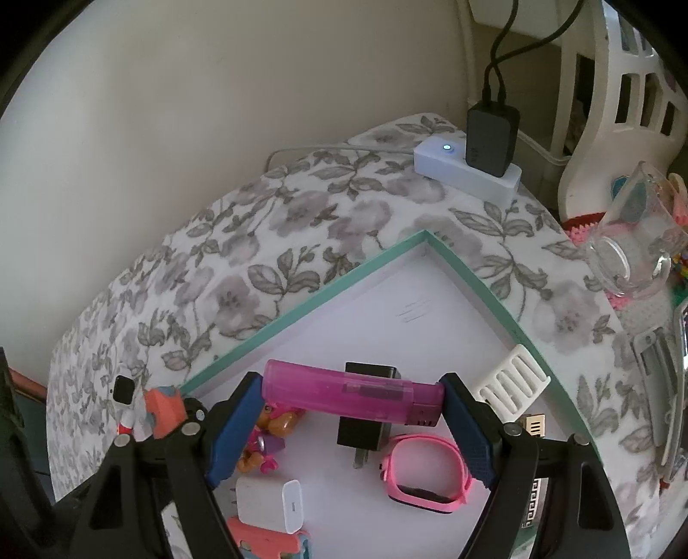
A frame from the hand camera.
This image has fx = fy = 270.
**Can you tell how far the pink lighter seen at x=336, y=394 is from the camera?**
105 mm

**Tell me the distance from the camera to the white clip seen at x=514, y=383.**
117 mm

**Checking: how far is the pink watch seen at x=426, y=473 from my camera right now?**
145 mm

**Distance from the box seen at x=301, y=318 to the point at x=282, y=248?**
99 mm

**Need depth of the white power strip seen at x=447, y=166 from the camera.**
231 mm

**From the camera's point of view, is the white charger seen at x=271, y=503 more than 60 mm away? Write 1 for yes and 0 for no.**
1

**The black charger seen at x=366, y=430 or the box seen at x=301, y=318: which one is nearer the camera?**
The black charger

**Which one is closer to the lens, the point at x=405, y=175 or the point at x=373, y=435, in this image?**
The point at x=373, y=435

